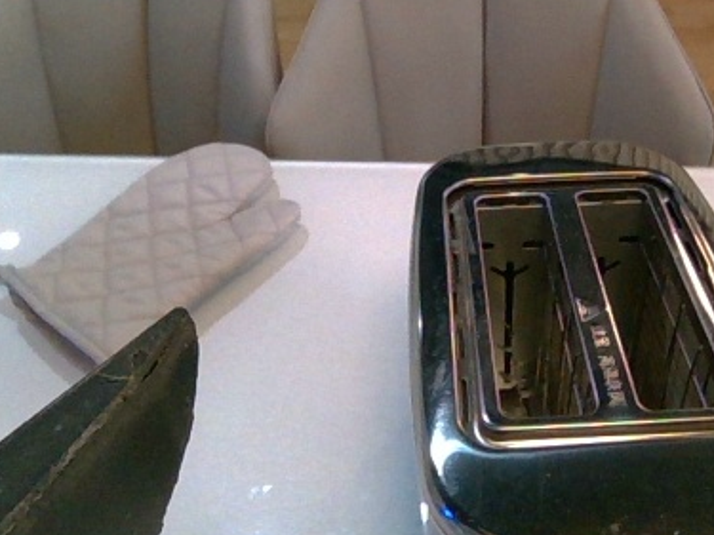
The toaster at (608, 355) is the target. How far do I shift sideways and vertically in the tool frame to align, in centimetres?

Right 5.8 cm, then down 15.0 cm.

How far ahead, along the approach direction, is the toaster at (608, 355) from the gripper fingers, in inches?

6.1 in.

